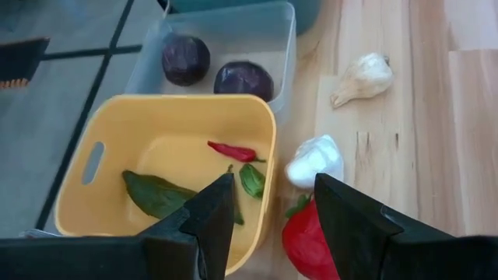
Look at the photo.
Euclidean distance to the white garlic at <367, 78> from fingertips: 190 millimeters
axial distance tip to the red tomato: 53 millimeters
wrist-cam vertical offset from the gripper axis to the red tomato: 74 millimeters down
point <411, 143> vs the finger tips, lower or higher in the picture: higher
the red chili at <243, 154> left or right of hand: left
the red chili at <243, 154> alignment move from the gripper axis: 20 millimeters left and 52 millimeters down
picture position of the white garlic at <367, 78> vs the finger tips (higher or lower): higher
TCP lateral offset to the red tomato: 28 millimeters right
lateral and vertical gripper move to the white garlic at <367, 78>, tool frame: 103 millimeters right and 30 millimeters up
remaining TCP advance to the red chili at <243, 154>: 161 millimeters
